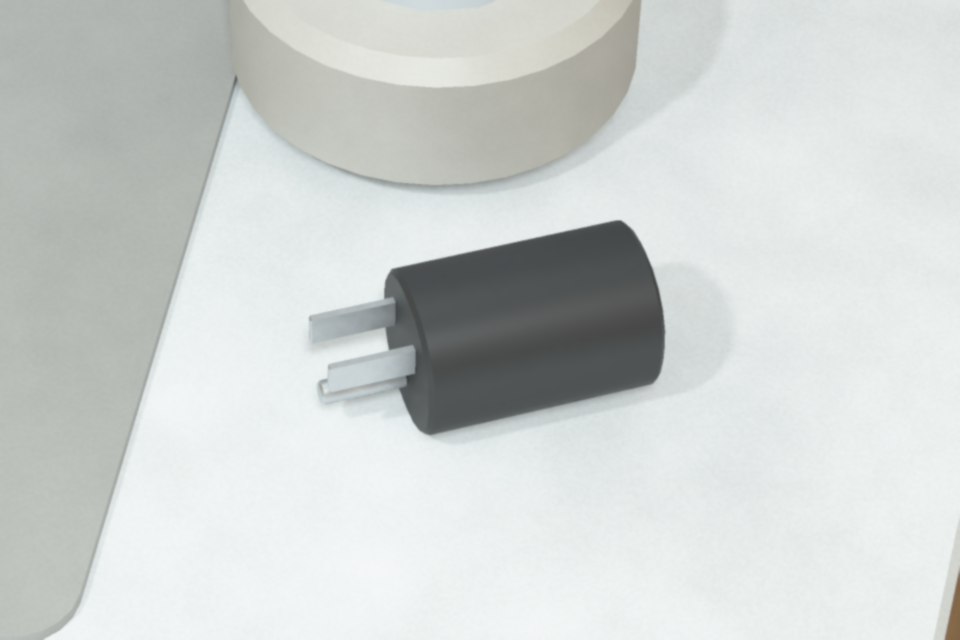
**Question:** Point [339, 100] to point [535, 166], how far (centimeters)? A rough figure will do. Don't use digits.
**Answer:** Four centimetres

**Question:** How far back from the lens is the plug at [506, 329] (centimeters)? A rough figure will do. Don't use digits.
**Answer:** Fifty-seven centimetres

**Question:** How far from the camera would you say point [425, 560] is (centimeters)? A rough figure will do. Don't use digits.
**Answer:** Fifty-seven centimetres

